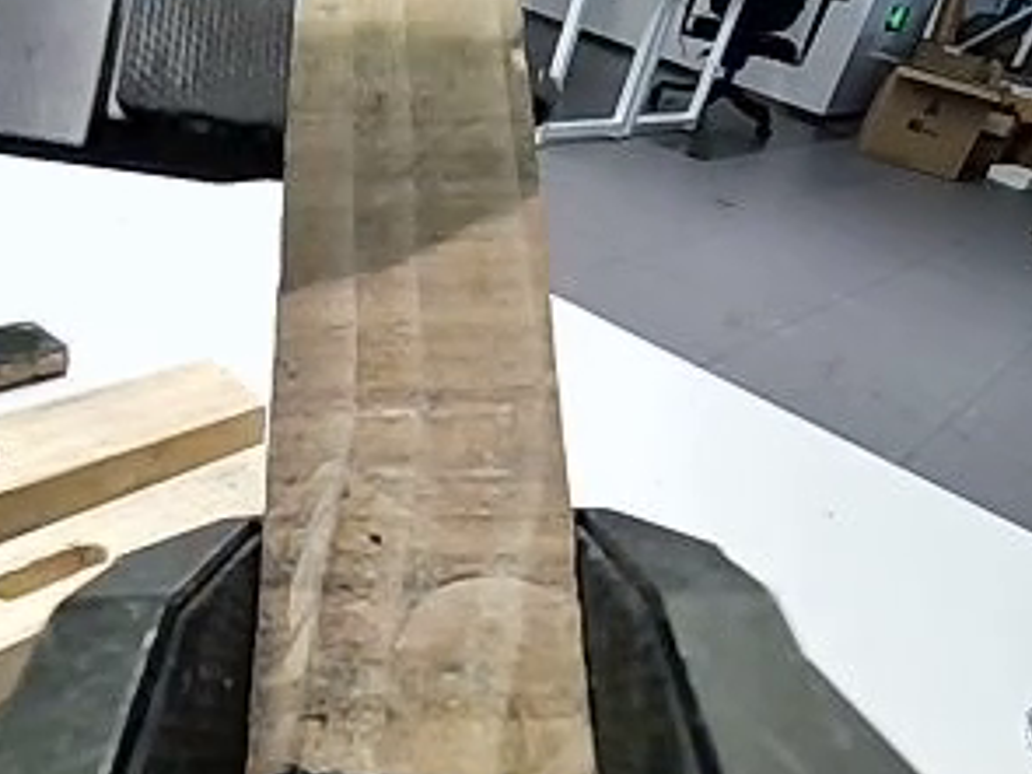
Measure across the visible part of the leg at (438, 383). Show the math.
True span: about 2.9 cm
Edges: (274, 383), (557, 383)
Span in pixels = 557 - 274 = 283 px
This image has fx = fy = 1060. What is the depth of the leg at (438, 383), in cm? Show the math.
Distance = focal length * true span / span in pixels = 1060 * 2.9 / 283 = 10.9 cm
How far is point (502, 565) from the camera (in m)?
0.10
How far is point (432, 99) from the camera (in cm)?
13.1
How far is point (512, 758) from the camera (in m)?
0.09
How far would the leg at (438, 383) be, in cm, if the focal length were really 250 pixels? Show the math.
Distance = focal length * true span / span in pixels = 250 * 2.9 / 283 = 2.6 cm
